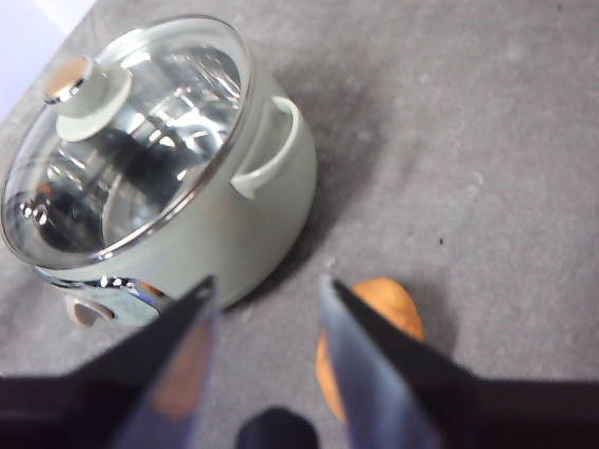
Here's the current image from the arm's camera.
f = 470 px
> To bring the lid and the gripper together by moving only the lid, which way should it go in the camera view: left or right?
right
> If the robot kept only the right half of the image, would the lid still be visible?
no
